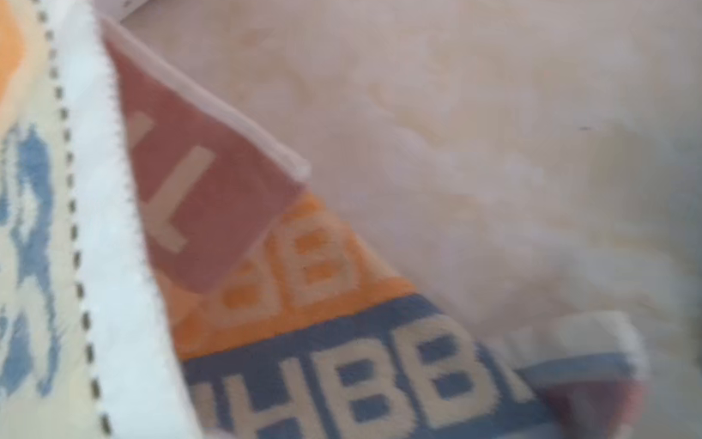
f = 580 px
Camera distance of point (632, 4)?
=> 0.405 m
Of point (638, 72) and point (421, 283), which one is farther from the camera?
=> point (638, 72)
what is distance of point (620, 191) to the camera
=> 0.350 m
